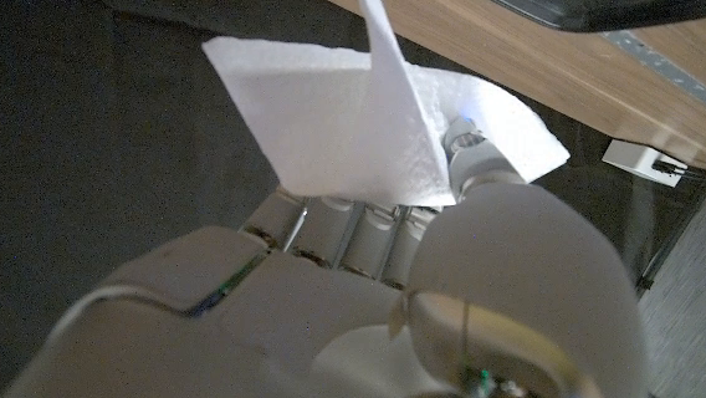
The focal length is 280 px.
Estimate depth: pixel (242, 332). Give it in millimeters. roughly 56 millimeters
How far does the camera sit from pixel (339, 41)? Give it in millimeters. roughly 410 millimeters
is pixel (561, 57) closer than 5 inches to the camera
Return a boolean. false
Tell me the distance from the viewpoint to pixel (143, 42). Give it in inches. roughly 15.4 inches
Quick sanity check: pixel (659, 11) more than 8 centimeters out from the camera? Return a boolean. true
